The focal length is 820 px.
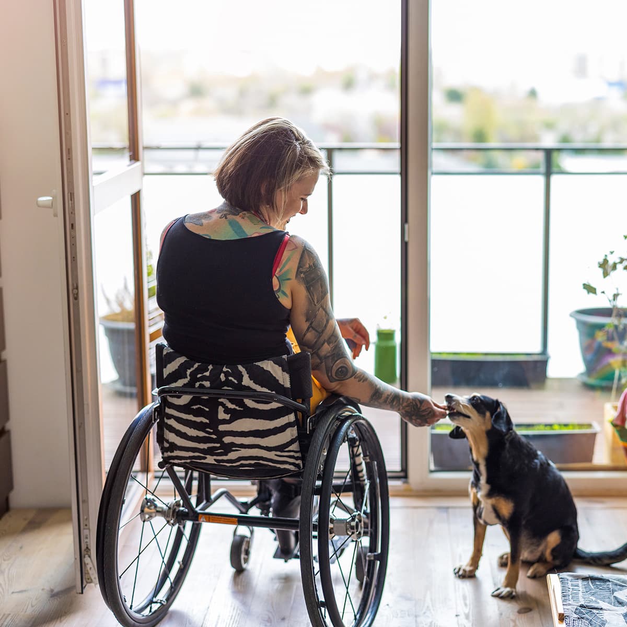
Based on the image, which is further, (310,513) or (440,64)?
(440,64)

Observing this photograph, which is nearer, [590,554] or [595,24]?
[590,554]

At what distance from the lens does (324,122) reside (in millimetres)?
11914

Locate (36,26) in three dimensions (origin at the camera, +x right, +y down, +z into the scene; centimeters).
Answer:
(-85, -88, 252)

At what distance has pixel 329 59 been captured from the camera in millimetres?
2943

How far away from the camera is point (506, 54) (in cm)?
278

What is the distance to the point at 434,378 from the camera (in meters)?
2.93

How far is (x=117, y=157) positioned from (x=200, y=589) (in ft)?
4.22

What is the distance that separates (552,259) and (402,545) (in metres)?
1.13

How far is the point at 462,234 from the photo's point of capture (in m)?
2.88

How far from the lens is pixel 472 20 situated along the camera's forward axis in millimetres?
2676

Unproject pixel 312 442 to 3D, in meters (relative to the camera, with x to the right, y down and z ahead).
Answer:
(0.00, 0.27, 1.73)

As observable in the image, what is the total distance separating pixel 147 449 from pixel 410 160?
1248 mm

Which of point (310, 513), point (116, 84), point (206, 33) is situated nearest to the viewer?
point (310, 513)

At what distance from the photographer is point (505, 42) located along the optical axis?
276cm

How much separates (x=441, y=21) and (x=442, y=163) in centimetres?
46

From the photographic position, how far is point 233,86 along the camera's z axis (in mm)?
12500

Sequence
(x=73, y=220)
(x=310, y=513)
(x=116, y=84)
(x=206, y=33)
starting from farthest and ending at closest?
1. (x=206, y=33)
2. (x=116, y=84)
3. (x=73, y=220)
4. (x=310, y=513)

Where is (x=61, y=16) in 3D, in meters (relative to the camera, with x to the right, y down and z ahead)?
(-0.60, -0.71, 1.96)

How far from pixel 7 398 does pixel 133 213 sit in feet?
2.45

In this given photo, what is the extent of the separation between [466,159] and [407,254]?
403 millimetres

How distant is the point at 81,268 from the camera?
81.7 inches

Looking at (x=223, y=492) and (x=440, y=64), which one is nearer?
(x=223, y=492)
